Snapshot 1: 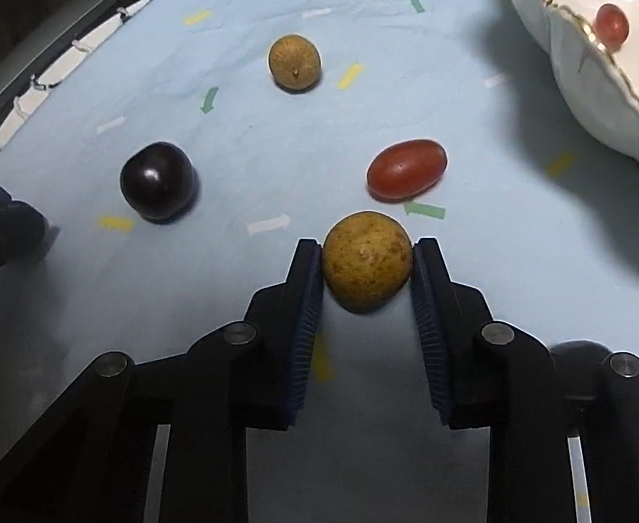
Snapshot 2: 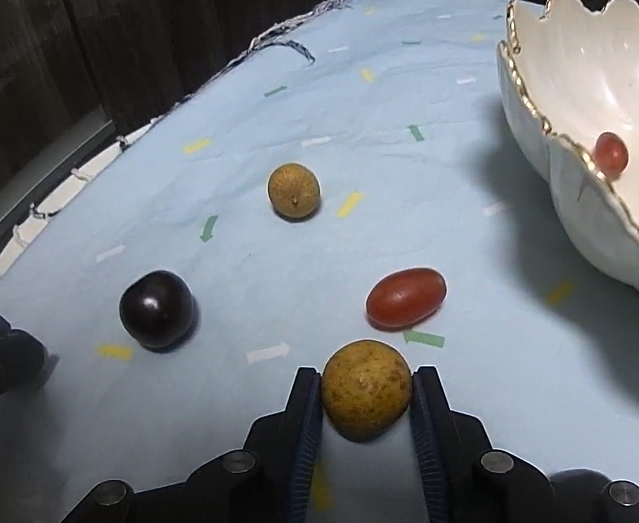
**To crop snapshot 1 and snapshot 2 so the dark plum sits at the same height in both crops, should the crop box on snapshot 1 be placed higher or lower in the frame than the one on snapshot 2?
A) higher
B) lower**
A) higher

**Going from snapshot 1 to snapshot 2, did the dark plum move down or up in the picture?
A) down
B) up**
A) down

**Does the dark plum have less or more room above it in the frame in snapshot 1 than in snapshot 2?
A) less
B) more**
A) less

